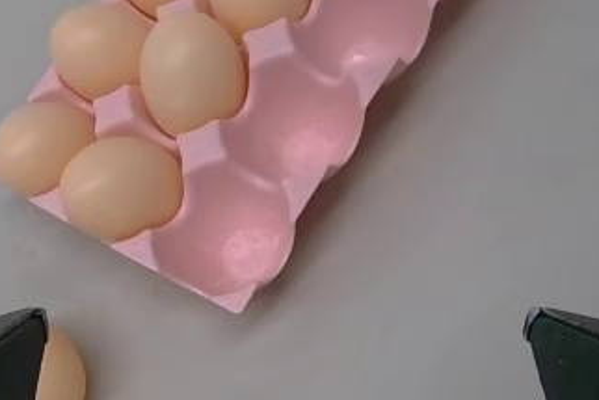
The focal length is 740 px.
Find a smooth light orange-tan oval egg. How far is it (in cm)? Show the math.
Position in the image: (192, 64)
Opposite edges: (171, 14), (208, 121)
Size in the image = √((208 − 171)² + (121 − 14)²) = 113 px
True size ≈ 4.2 cm
Distance from the camera = focal length × true size / size in the image = 740 × 4.2 / 113 = 27.5 cm
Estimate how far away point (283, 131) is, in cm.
27.5
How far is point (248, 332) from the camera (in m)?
0.263
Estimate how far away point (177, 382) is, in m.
0.264
